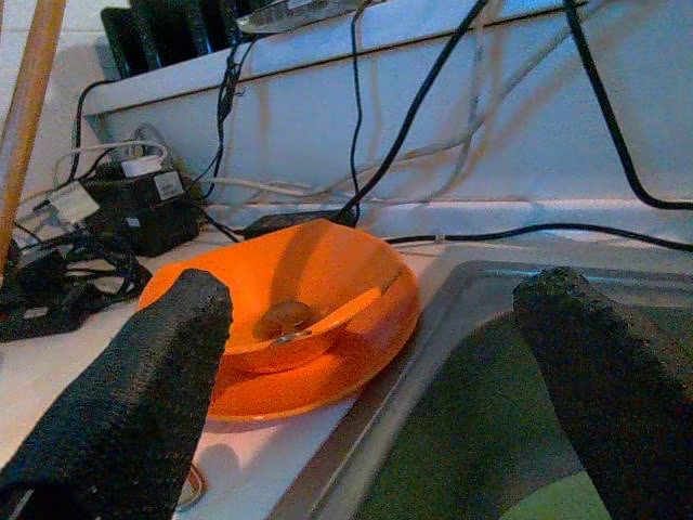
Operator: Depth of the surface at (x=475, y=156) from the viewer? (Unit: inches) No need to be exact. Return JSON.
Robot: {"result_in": 17}
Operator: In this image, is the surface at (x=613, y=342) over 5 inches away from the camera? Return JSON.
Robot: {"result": false}
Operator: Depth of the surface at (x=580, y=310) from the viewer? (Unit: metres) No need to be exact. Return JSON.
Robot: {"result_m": 0.08}
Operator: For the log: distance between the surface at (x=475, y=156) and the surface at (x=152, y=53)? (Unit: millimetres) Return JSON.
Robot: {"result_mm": 519}
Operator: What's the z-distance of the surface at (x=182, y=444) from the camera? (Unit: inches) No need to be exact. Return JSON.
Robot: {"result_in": 3}
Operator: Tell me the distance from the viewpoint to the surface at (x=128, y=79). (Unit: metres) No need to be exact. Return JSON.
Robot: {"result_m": 0.65}
